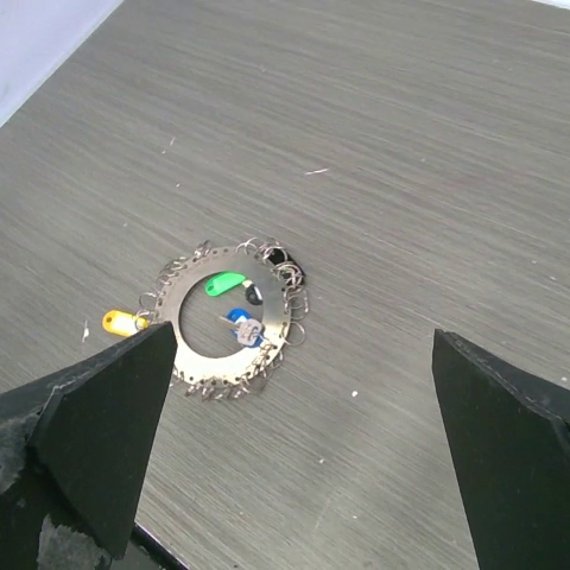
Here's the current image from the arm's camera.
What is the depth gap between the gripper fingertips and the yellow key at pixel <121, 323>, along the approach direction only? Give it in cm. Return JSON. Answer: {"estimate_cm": 18}
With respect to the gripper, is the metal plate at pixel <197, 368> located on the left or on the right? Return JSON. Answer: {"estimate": "left"}
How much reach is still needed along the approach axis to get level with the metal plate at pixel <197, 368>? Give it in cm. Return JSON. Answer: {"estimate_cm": 13}
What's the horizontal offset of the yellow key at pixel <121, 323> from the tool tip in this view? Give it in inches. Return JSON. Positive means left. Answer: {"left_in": 7}
